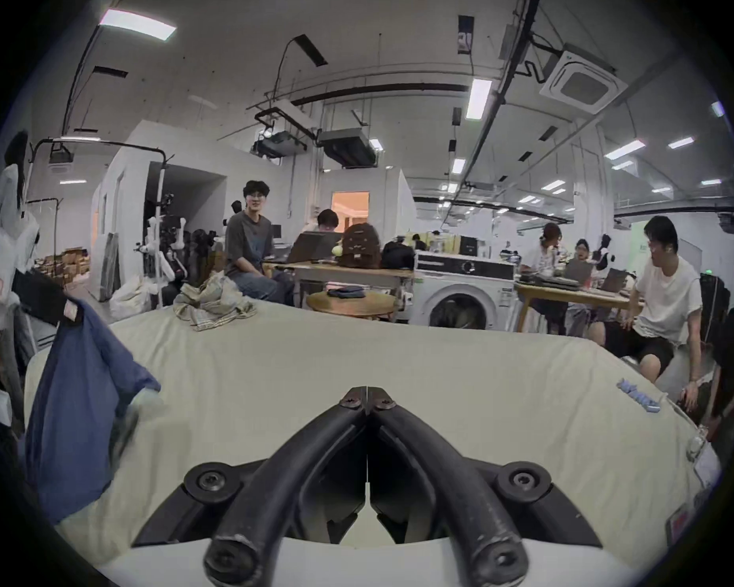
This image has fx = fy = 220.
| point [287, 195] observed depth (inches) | 224.0 |
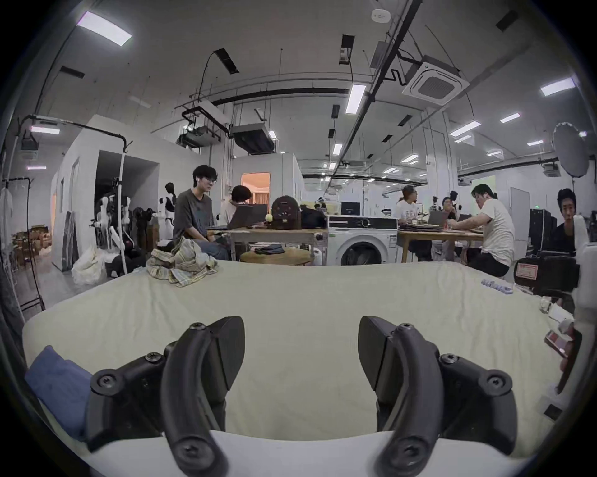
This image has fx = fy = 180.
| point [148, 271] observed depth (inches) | 24.9 |
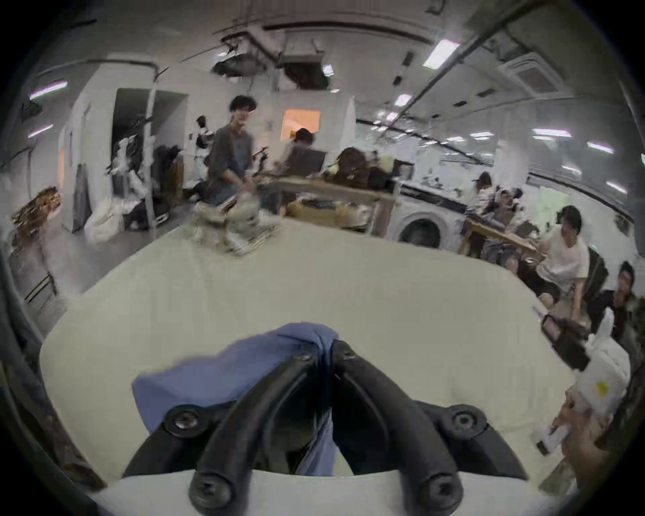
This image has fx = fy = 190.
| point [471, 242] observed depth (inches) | 76.7 |
